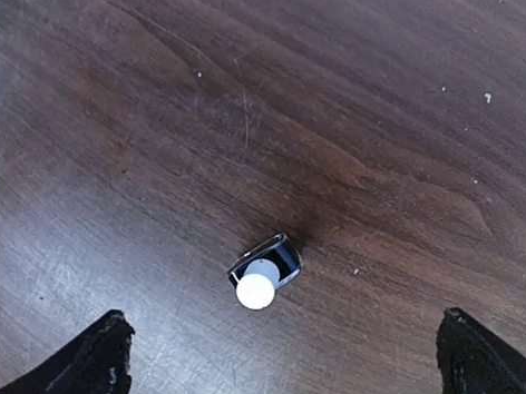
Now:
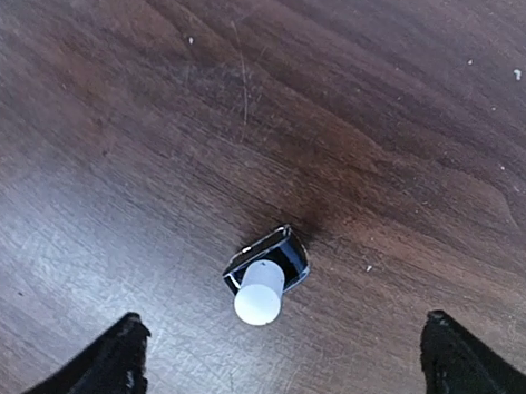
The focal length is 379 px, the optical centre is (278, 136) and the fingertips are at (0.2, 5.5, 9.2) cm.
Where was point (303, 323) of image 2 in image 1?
[298, 321]
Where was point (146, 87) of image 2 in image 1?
[160, 114]
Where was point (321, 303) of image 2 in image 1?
[314, 303]
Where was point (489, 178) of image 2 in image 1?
[463, 191]
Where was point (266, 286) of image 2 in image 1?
[262, 275]
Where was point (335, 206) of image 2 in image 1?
[325, 216]
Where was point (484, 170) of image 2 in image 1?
[458, 184]
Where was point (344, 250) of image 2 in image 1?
[333, 256]
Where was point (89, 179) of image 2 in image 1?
[110, 194]
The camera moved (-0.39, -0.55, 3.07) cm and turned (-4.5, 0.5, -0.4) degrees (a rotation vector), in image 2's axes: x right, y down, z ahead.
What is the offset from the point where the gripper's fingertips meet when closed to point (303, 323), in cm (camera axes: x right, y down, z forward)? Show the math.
Match in image 1: (298, 321)
Lens distortion: noticeable, but triangulation still works here
Without the rotation = (298, 321) rotated by (4.5, -0.5, 0.4) degrees = (293, 285)
Parallax in y = 285 - 323 = -38 px
Pixels from centre = 285 - 136 = 149 px
Depth = (focal length * move down - pixels from centre * move ahead) / parallax = (379 * (-0.55) - 149 * 3.07) / (-38) = (-208.45 - 457.43) / (-38) = -665.88 / (-38) = 17.5 cm
Right of the camera: about 1.3 cm
Down from the camera: about 9.4 cm
Offset = (right, down, depth) - fingertips = (1.3, 9.4, 17.5) - (0.2, 5.5, 9.2) = (1.1, 3.9, 8.3) cm
Between the fingers? no
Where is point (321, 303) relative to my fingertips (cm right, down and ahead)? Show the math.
Match in image 1: (314, 303)
Lens distortion: noticeable, but triangulation still works here
Without the rotation = (314, 303) rotated by (4.5, -0.5, 0.4) degrees = (309, 269)
Parallax in y = 269 - 303 = -34 px
Pixels from centre = 269 - 136 = 133 px
Depth = (focal length * move down - pixels from centre * move ahead) / parallax = (379 * (-0.55) - 133 * 3.07) / (-34) = (-208.45 - 408.31) / (-34) = -616.76 / (-34) = 18.1 cm
Right of the camera: about 2.2 cm
Down from the camera: about 8.6 cm
Offset = (right, down, depth) - fingertips = (2.2, 8.6, 18.1) - (0.2, 5.5, 9.2) = (2.0, 3.1, 8.9) cm
Between the fingers? no
